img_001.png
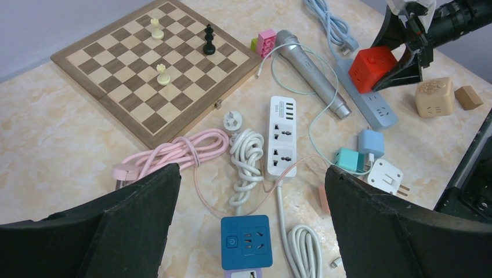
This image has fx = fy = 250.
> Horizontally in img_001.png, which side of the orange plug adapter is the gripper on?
left
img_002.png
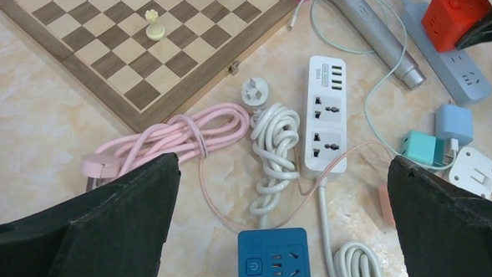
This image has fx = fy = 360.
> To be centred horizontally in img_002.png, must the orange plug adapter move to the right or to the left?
left
